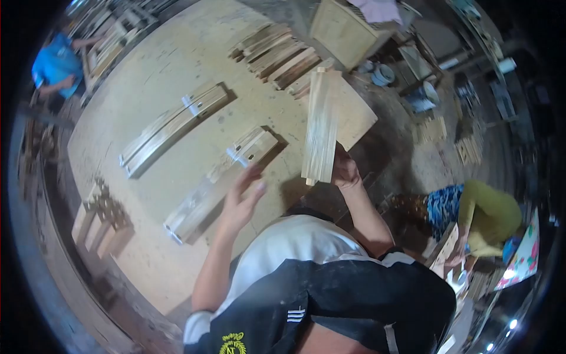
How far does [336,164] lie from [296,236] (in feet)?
0.535

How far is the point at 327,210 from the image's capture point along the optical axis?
4.644ft

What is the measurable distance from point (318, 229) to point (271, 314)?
8.05 inches

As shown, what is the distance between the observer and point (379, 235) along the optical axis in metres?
0.391

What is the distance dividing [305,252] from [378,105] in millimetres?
1656

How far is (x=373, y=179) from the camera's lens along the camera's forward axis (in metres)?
1.496

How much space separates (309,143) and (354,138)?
33.0cm

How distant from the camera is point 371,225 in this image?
1.322 ft

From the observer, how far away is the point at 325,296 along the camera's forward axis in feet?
0.658

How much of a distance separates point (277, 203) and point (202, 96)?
41.3cm

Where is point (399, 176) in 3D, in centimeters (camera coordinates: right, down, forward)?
(110.0, -3.1, 149.8)

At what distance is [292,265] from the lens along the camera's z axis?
0.895 feet

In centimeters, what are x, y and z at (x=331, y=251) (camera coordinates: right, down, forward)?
(8.3, 13.1, 30.6)

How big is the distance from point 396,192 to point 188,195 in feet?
5.510

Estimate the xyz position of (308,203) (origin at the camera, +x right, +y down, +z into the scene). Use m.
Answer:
(0.174, 0.181, 1.387)

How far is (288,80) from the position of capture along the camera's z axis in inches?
22.69

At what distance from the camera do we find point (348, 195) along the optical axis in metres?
0.439

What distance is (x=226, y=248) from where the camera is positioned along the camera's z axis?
33.7 cm
